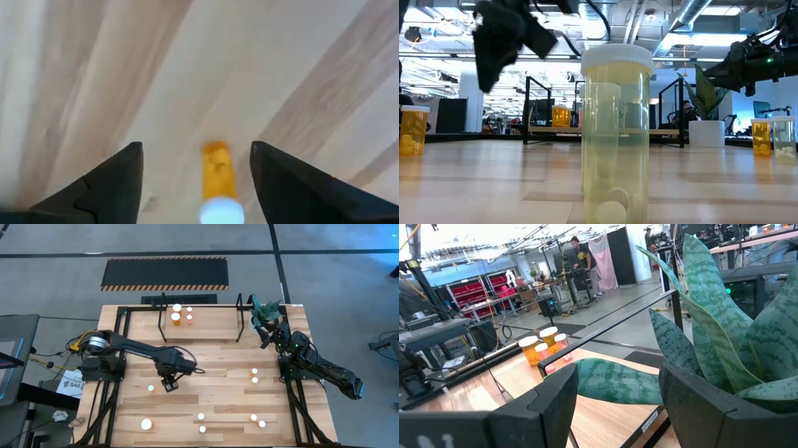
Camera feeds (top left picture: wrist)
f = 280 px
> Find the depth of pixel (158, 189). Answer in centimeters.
Depth: 25 centimeters.
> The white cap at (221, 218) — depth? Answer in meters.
0.17 meters.
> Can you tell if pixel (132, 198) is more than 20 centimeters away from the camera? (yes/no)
No
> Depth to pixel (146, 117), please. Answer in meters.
Depth: 0.20 meters.
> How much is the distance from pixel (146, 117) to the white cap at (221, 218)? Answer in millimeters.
Close to 85 millimeters.
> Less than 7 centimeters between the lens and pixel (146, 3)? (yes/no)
No
